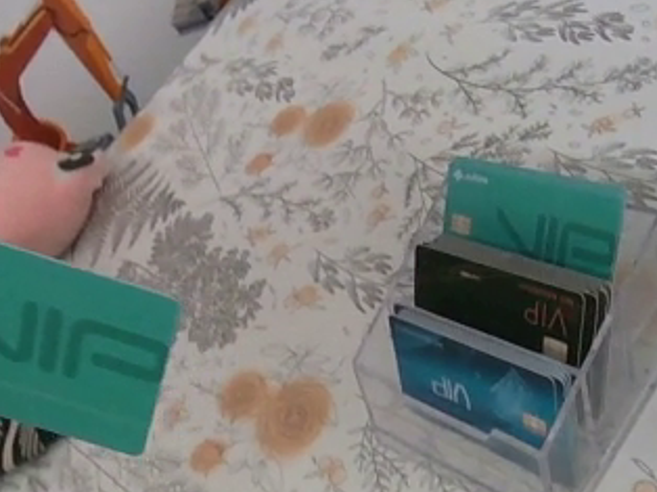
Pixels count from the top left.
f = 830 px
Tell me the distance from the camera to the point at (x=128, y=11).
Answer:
Depth: 31.1 inches.
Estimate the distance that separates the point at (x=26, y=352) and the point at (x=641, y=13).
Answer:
It comes to 15.7 inches.
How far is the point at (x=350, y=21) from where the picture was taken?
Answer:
About 24.8 inches.
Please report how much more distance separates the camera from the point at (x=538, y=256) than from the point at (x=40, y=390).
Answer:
About 5.6 inches.
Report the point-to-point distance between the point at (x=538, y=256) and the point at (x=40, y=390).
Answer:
Best guess: 8.5 inches.
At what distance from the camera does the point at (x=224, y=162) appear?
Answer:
Approximately 23.9 inches.
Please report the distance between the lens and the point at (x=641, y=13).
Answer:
18.5 inches or so.
